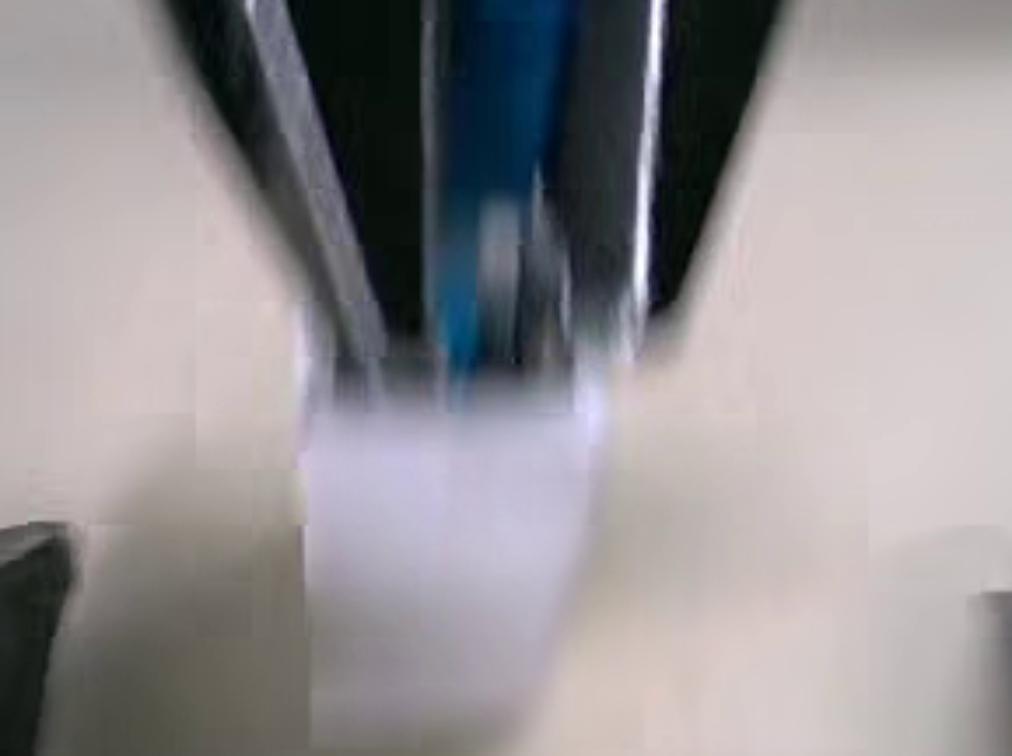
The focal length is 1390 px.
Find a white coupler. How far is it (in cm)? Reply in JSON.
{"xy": [446, 547], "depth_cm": 8.6}
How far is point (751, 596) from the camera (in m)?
0.102
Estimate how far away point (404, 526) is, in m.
0.084
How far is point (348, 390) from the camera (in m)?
0.077
